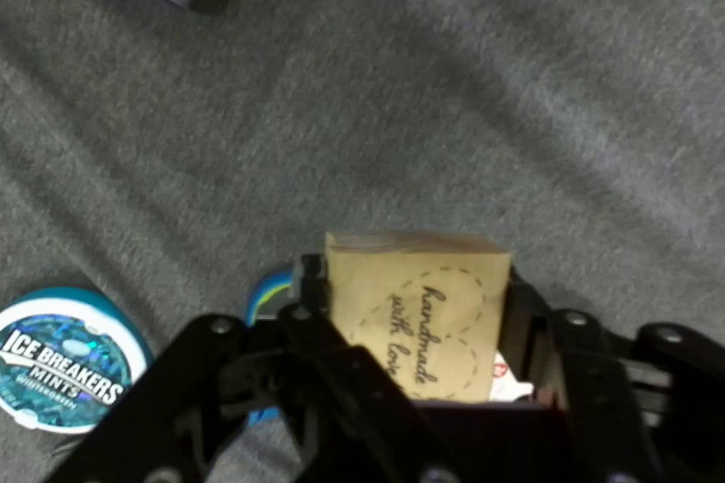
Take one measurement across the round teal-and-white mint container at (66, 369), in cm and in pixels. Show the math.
Actual span: about 7.6 cm
Edge pixels: (6, 412), (111, 302)
Span in pixels = sqrt((111 - 6)^2 + (412 - 302)^2) = 152 px
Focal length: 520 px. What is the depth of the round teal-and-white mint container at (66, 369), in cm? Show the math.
Depth = focal length * actual span / span in pixels = 520 * 7.6 / 152 = 26.0 cm
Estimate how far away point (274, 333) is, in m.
0.124
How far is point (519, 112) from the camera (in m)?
0.221
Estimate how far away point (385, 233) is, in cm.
15.9
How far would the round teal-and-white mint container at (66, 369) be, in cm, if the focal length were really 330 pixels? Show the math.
Depth = focal length * actual span / span in pixels = 330 * 7.6 / 152 = 16.5 cm
